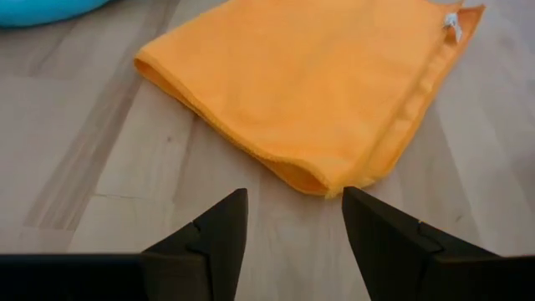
Depth aside, aligning with the small white tag needs a move of 7.2 inches right and 3.4 inches up.
The axial distance from the jaws to the small white tag is 8.6 inches.
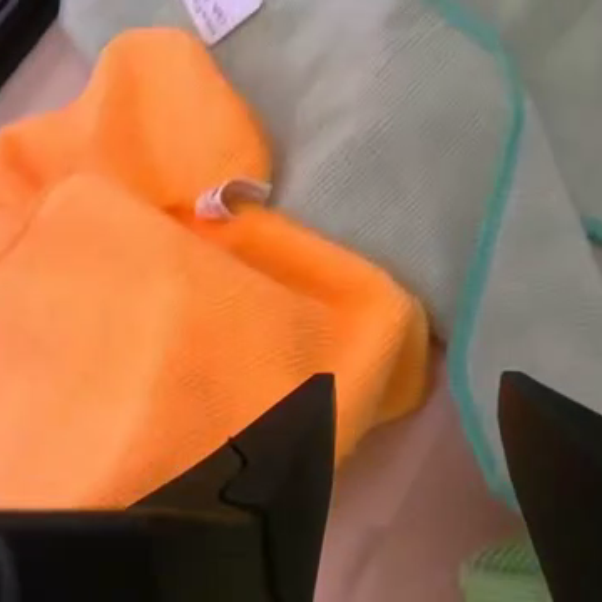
Depth aside, aligning with the pale green microfiber towel at (x=454, y=164) needs a move of 0.7 inches right and 1.5 inches up.
The axial distance from the jaws to the pale green microfiber towel at (x=454, y=164) is 3.8 inches.
